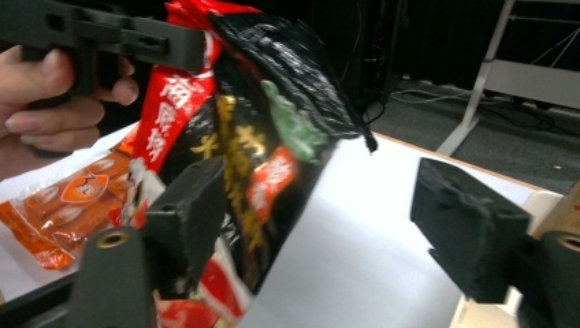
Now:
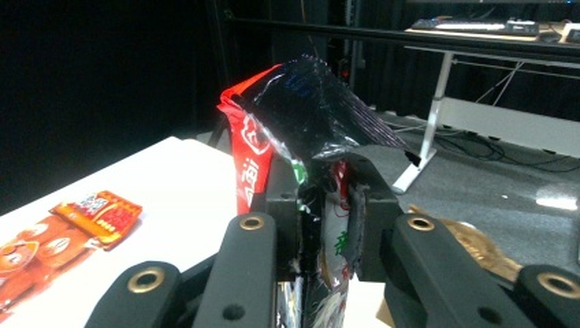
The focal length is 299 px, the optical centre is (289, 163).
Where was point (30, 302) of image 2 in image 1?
hidden
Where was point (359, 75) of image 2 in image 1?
[400, 37]
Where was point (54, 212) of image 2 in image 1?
[115, 150]
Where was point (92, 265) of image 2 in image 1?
hidden
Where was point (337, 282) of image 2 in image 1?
moved
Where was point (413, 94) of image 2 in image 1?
[453, 61]
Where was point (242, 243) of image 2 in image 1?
on the gripper
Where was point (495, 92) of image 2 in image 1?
[554, 53]
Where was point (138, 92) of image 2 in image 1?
hidden
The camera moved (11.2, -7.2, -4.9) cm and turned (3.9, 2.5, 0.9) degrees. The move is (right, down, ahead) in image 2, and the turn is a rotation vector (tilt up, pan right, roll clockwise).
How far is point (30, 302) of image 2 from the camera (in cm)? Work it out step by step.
In image 1: hidden, so can't triangulate
Depth ~ 39.9 cm
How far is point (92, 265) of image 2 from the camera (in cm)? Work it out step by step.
In image 1: hidden, so can't triangulate
Depth ~ 44.5 cm
